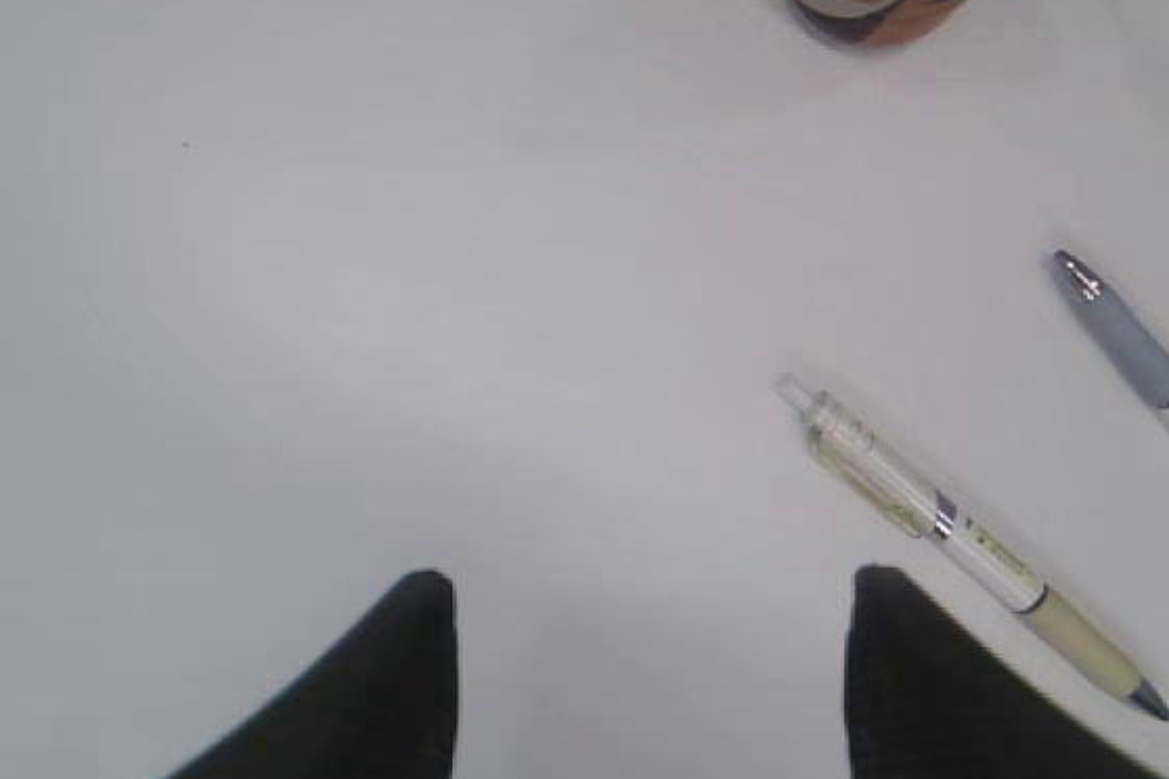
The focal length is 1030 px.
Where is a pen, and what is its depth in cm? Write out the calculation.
Location: (841, 442)
Edges: (775, 384), (1161, 719)
Size in pixels = sqrt((1161 - 775)^2 + (719 - 384)^2) = 511 px
Physical size ≈ 14.7 cm
Distance from the camera = focal length * physical size / size in pixels = 1030 * 14.7 / 511 = 29.6 cm
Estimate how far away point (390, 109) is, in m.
0.279
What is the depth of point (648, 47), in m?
0.293
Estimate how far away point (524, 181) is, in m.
0.284
